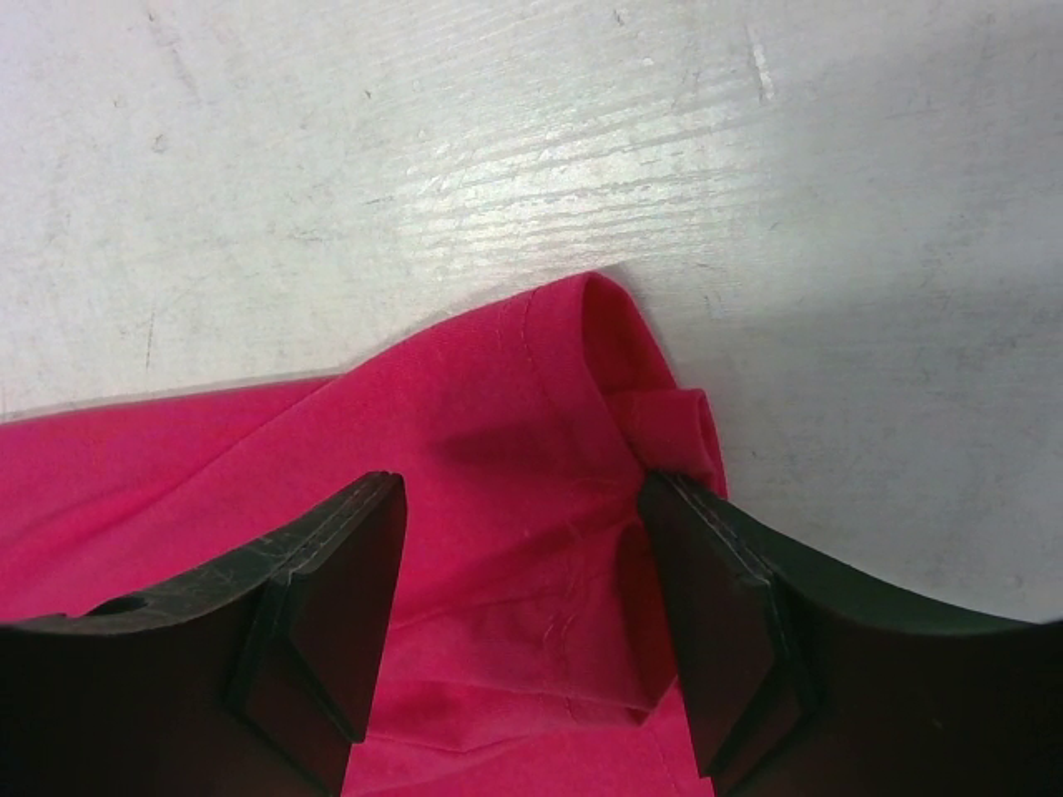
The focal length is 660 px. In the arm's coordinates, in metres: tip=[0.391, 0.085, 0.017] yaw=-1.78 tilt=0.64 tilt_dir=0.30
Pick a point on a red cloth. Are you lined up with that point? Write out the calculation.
Red cloth: at (522, 415)
Spot straight below the gripper: (523, 469)
Offset right in the image ≈ 0.001 m
Offset up in the image ≈ 0.015 m
Image right, in the arm's axes = (cos(yaw), sin(yaw)) = (cos(-1.78), sin(-1.78)) = (-0.208, -0.978)
Image up, in the arm's axes = (-sin(yaw), cos(yaw)) = (0.978, -0.208)
Move = offset right * image right + offset up * image up = 0.001 * (-0.208, -0.978) + 0.015 * (0.978, -0.208) = (0.014, -0.004) m
New position = tip + move = (0.391, 0.085) + (0.014, -0.004) = (0.405, 0.081) m
Distance to move = sqrt(0.014^2 + (-0.004)^2) = 0.015 m
Lined up (within 0.02 m)? 0.015 < 0.02, so yes
